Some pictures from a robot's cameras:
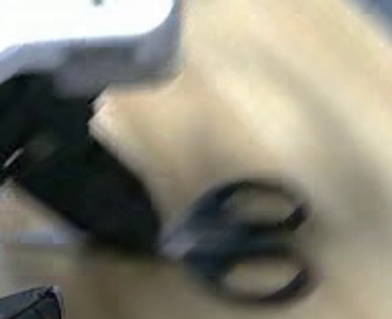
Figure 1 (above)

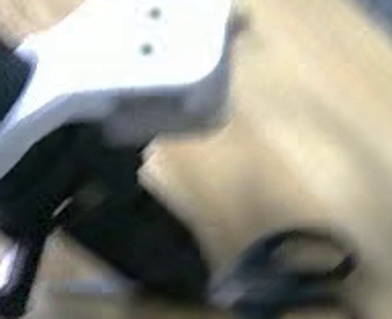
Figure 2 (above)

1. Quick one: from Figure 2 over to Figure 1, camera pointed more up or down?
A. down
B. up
A. down
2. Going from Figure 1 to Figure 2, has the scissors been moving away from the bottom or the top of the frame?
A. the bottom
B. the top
B. the top
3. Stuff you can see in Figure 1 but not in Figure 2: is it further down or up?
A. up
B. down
B. down
